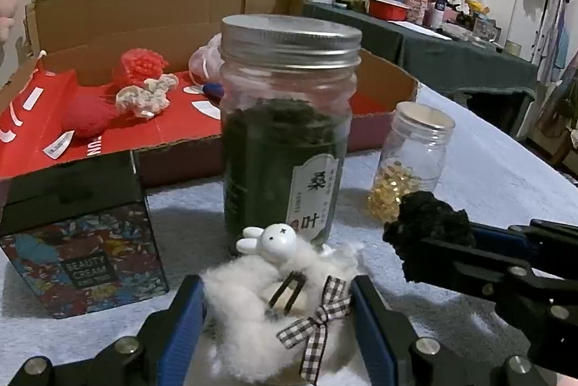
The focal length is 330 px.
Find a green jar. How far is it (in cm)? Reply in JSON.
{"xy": [289, 70], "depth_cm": 10.5}
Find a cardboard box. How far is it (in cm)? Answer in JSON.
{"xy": [83, 28], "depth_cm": 31.8}
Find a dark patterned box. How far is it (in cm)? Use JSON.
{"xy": [77, 234], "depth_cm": 11.3}
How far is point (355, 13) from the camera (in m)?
1.04
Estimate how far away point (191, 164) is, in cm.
21.5
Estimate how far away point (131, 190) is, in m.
0.12
